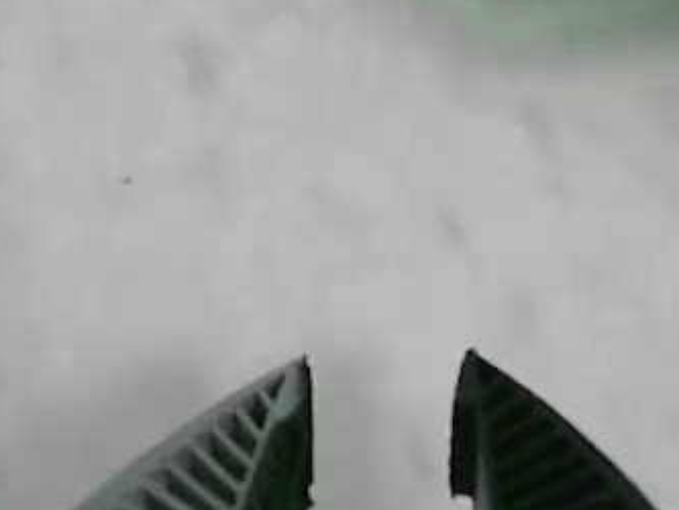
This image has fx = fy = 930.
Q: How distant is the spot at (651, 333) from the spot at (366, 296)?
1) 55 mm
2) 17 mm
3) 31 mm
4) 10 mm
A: 1)
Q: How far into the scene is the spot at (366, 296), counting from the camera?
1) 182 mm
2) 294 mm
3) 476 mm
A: 1)
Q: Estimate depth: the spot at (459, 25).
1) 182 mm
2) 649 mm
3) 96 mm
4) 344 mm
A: 1)
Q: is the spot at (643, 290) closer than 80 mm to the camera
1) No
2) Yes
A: 1)
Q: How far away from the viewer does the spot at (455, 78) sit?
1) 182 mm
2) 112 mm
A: 1)
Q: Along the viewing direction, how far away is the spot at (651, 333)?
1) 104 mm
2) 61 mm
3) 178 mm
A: 3)
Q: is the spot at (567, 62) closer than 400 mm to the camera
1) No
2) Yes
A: 2)
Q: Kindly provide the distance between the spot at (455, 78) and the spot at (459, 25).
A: 11 mm.
